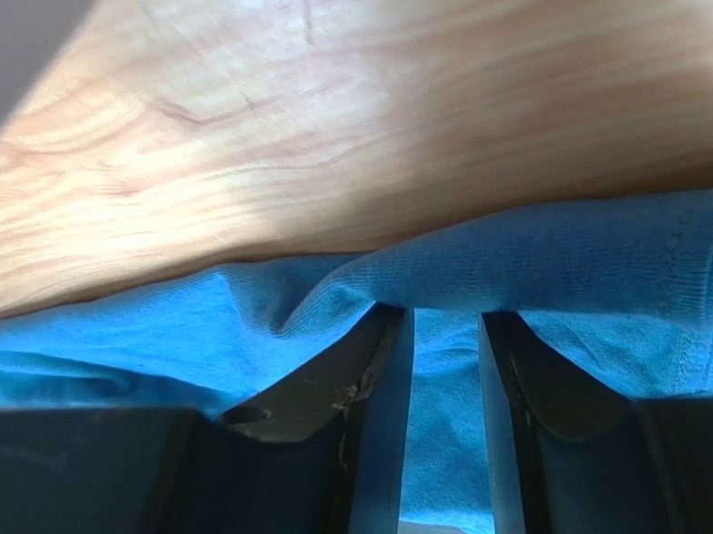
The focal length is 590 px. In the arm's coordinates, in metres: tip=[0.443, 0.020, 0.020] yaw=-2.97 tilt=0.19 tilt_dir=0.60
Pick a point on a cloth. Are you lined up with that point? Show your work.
Cloth: pixel (682, 287)
Going straight down, the gripper lands at: (442, 292)
Gap right in the picture ≈ 0.045 m
Gap up in the picture ≈ 0.042 m
Picture right, in the arm's axes = (cos(yaw), sin(yaw)) = (cos(-2.97), sin(-2.97)) = (-0.985, -0.171)
Picture up, in the arm's axes = (-sin(yaw), cos(yaw)) = (0.171, -0.985)
Move = gap right × picture right + gap up × picture up = 0.045 × (-0.985, -0.171) + 0.042 × (0.171, -0.985) = (-0.037, -0.049) m
New position = tip + move = (0.443, 0.020) + (-0.037, -0.049) = (0.406, -0.029) m
Length of the move = √((-0.037)² + (-0.049)²) = 0.061 m
Lined up (within 0.02 m)? 0.061 ≥ 0.02, so no
